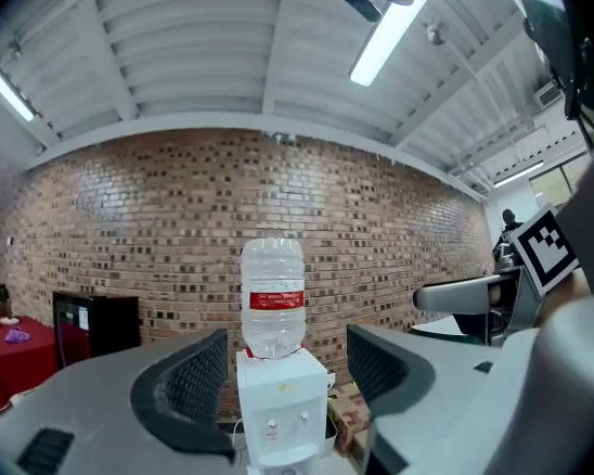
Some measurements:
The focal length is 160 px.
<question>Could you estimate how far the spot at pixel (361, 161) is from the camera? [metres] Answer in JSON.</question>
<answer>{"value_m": 1.621}</answer>
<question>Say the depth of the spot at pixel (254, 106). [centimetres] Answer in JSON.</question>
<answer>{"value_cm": 148.5}</answer>
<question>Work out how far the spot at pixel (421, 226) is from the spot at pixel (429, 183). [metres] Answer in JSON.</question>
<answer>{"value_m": 0.896}</answer>
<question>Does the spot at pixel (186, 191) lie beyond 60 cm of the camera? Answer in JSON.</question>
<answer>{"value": true}</answer>
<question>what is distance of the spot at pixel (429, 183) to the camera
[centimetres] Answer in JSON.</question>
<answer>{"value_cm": 200.7}</answer>
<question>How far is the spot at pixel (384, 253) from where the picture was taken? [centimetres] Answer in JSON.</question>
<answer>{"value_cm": 139.7}</answer>
